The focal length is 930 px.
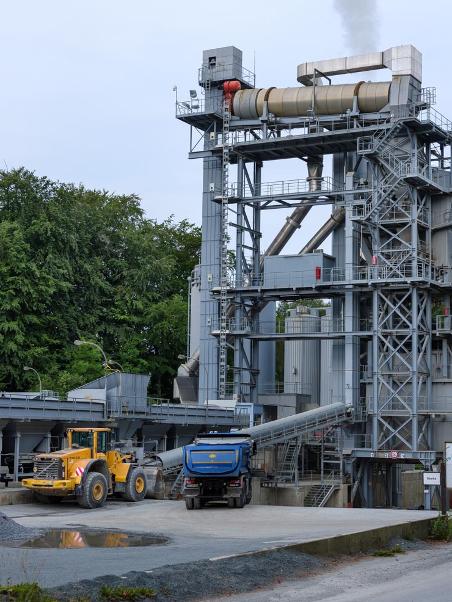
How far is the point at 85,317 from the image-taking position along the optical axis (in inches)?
2690

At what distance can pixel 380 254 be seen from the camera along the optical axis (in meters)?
57.6

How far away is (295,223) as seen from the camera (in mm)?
62379

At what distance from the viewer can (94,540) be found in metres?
22.0

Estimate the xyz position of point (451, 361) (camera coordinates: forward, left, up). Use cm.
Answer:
(5938, -1436, -388)

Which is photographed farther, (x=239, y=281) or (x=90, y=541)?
(x=239, y=281)

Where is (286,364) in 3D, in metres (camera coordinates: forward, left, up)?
(66.52, -4.31, -4.58)

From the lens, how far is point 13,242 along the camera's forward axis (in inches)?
2462

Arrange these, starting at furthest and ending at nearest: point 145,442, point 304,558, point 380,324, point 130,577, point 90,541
point 380,324 > point 145,442 > point 90,541 > point 304,558 > point 130,577

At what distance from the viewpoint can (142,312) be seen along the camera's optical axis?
72.9m

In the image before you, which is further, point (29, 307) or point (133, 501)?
point (29, 307)

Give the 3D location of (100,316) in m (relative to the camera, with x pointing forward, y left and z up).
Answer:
(70.78, 9.60, -1.19)

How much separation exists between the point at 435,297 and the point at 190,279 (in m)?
18.2

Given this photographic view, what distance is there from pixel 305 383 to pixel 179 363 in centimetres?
1342

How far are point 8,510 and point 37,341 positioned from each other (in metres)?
33.8

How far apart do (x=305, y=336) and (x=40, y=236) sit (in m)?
20.2

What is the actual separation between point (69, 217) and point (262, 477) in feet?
95.7

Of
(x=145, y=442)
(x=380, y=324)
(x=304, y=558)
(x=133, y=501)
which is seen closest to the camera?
(x=304, y=558)

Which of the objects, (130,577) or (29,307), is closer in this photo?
(130,577)

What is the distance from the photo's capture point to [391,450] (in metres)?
56.2

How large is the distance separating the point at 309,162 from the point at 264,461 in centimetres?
2226

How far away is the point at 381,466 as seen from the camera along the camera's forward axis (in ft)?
197

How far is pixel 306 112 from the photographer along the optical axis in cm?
5912
